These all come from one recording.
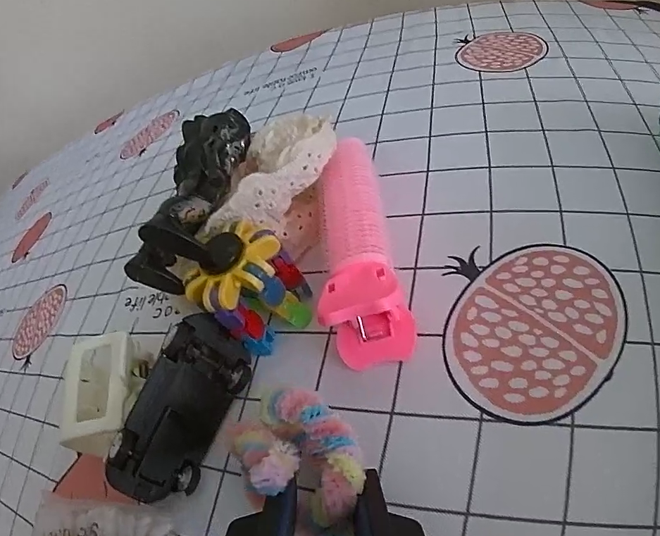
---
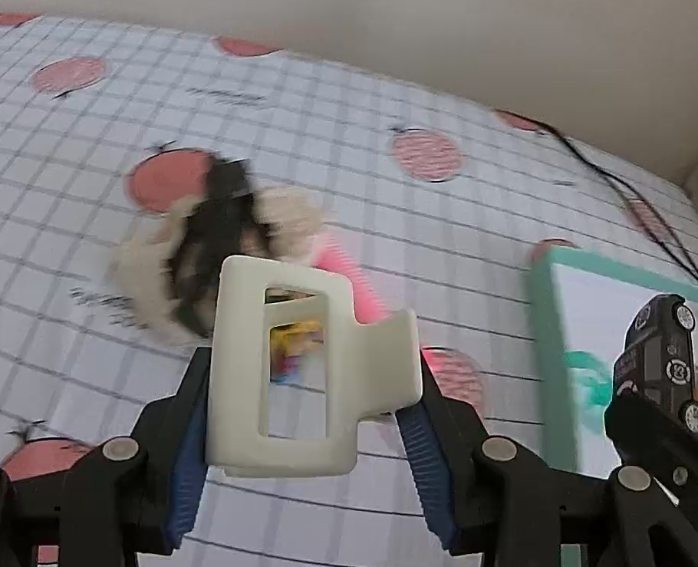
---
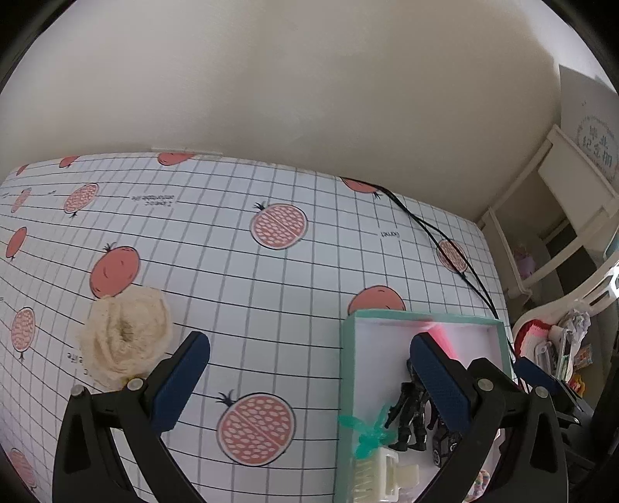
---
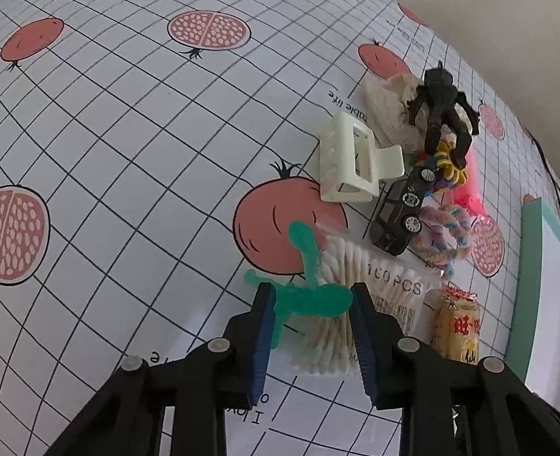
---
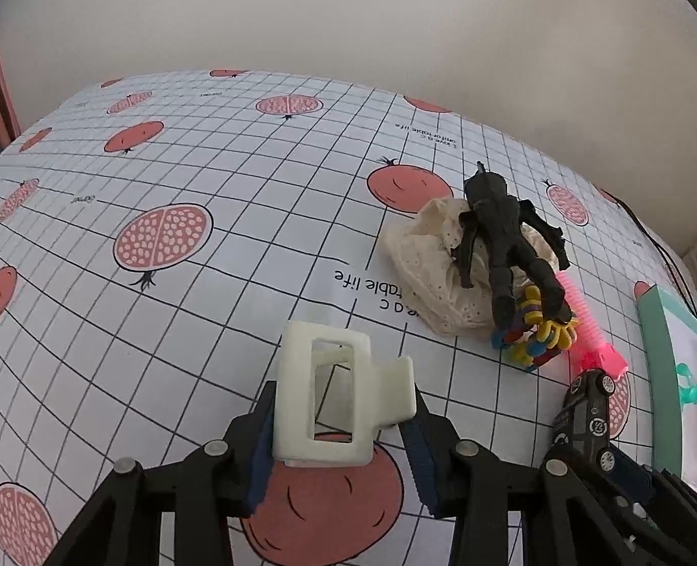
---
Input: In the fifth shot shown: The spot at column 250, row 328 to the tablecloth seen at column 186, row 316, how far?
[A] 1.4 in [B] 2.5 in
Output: A
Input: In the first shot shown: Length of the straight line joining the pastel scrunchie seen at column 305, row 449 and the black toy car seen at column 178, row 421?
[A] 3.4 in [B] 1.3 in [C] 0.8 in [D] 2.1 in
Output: D
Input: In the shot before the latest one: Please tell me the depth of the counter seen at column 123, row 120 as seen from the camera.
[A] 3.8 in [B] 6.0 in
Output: B
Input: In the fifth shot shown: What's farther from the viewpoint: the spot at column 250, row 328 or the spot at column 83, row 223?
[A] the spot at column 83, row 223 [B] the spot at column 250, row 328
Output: A
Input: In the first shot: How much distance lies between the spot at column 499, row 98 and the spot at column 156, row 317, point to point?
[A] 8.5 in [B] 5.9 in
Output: A
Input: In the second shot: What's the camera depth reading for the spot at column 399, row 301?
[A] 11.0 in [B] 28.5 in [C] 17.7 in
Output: A
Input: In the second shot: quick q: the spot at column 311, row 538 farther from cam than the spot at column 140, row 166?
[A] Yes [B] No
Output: B
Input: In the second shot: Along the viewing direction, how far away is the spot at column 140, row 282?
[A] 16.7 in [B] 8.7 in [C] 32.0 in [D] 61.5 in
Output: B
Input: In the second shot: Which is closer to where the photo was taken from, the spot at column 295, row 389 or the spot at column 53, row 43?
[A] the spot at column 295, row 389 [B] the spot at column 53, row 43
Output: A
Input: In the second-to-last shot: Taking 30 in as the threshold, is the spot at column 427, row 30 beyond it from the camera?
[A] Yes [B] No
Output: B
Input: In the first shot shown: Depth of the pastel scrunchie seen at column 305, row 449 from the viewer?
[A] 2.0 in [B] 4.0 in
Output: B
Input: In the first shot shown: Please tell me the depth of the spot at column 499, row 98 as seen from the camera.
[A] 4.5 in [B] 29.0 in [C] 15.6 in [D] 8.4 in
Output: D
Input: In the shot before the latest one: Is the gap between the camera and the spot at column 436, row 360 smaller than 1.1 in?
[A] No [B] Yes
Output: A
